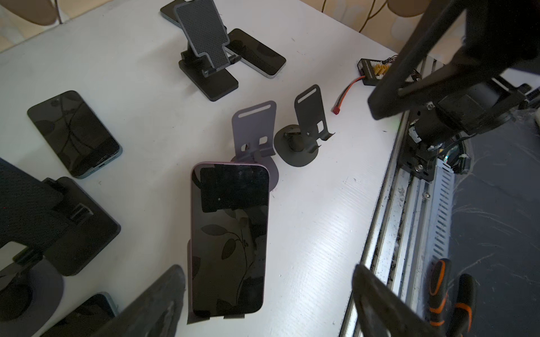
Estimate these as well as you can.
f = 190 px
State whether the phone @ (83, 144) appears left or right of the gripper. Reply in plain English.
It's left for the phone @ (83, 144).

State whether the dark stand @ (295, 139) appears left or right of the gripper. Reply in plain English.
It's right for the dark stand @ (295, 139).

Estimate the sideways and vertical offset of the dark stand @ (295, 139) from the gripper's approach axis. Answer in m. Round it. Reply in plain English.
It's 0.05 m to the right and 0.03 m down.

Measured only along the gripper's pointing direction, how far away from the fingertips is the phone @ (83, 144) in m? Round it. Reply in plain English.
About 0.21 m, forward only.

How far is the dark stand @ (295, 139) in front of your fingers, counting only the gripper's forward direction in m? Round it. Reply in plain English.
0.27 m ahead.

